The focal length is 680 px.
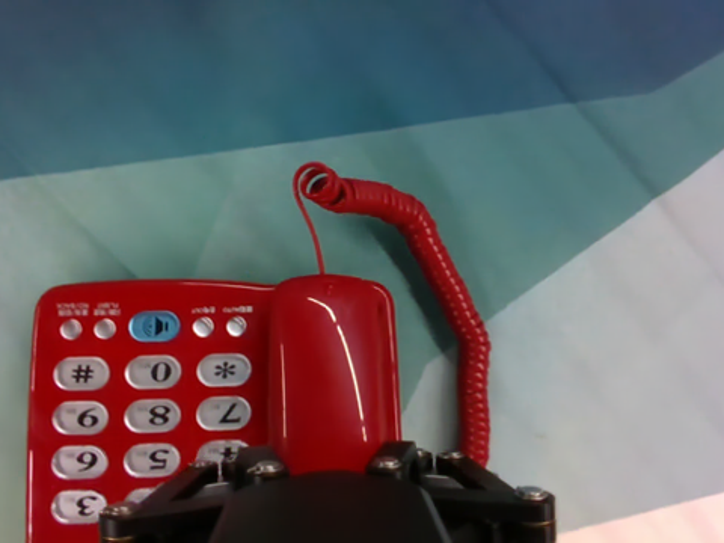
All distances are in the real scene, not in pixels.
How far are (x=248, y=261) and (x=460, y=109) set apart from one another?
12.4 centimetres

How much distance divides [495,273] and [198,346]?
0.478 ft

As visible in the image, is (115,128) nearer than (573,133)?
Yes

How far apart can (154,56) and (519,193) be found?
0.599ft

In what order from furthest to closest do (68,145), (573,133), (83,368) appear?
(573,133)
(68,145)
(83,368)

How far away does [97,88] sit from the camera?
308mm

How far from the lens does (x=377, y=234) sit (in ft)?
1.071

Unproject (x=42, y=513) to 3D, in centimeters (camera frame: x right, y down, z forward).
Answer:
(-13.2, 10.0, 27.6)

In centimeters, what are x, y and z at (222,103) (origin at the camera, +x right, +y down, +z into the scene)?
(-6.5, -7.8, 31.4)

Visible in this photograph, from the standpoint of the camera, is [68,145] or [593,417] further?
[593,417]

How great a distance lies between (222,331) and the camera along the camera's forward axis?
0.957ft

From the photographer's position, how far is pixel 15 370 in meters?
0.312

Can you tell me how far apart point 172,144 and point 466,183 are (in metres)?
0.140

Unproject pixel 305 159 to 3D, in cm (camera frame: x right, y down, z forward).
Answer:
(-2.7, -5.3, 32.0)

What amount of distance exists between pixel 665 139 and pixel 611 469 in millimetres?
165

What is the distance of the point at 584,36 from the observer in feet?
1.082

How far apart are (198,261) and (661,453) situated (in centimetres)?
24.9

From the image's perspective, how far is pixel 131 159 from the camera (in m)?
0.312

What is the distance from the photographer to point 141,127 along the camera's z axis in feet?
1.021

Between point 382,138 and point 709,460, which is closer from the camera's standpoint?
point 382,138

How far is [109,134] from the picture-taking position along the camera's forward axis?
31.0 centimetres

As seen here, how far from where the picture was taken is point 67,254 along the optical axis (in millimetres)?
311

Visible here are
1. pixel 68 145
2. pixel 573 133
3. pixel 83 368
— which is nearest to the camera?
pixel 83 368
